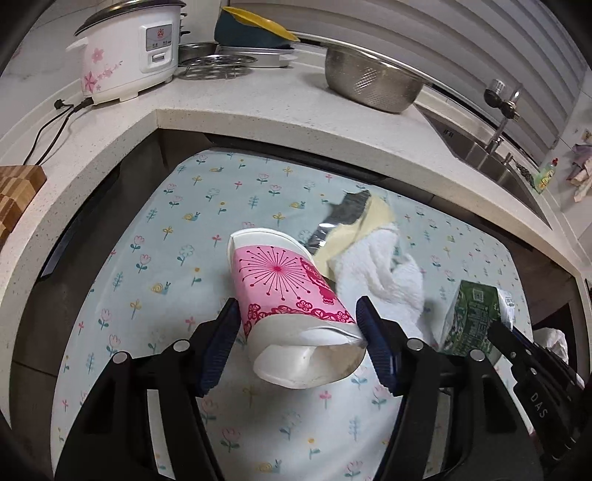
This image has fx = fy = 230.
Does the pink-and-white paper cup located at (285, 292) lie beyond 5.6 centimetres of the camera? yes
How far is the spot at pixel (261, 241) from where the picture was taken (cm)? around 14.2 centimetres
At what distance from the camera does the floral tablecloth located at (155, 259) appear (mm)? around 213 millimetres
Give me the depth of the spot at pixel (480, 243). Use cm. around 32.6 centimetres
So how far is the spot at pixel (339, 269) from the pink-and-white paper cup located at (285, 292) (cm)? around 9.9 centimetres
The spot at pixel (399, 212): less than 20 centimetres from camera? no
